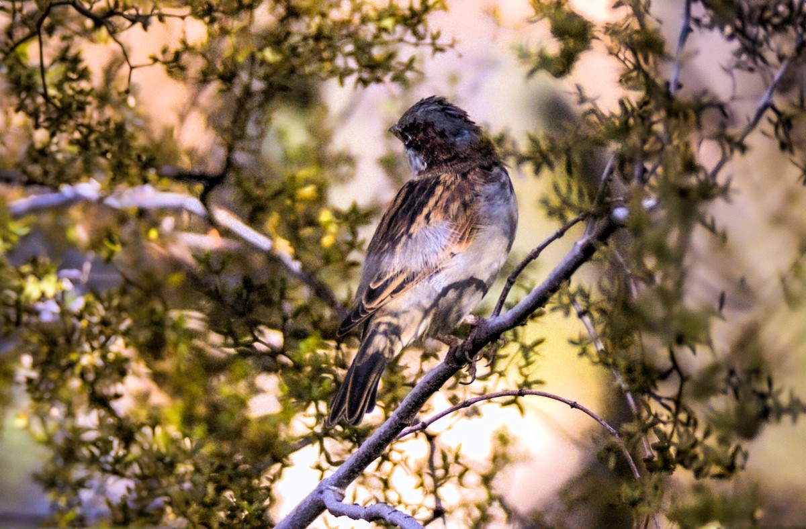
Looking at the picture, what's the actual width of the house sparrow at [428, 246]? Report lengths in centimeters. Number only.
4.9

Report the depth value at the house sparrow at [428, 246]. Report lengths in centimeters. Number only.
40.9

